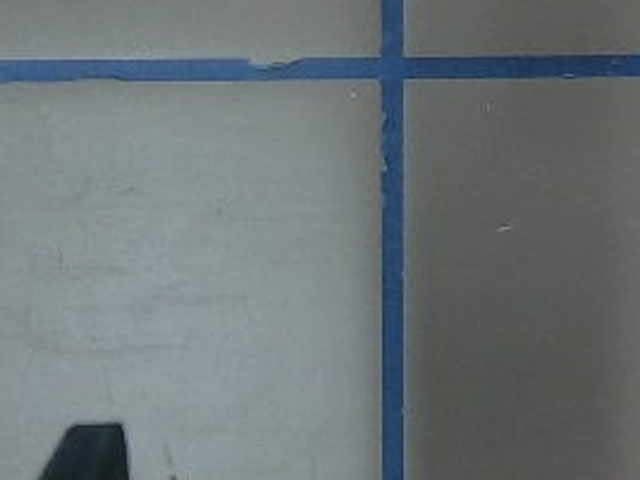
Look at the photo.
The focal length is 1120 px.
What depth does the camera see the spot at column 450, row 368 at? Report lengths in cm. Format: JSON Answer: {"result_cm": 51.7}
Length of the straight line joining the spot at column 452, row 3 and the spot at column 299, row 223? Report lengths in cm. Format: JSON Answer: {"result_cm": 12.0}
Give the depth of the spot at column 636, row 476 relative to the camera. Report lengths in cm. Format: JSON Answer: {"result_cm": 52.4}
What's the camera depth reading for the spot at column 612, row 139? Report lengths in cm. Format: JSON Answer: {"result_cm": 49.5}
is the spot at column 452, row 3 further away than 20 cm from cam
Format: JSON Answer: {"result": true}
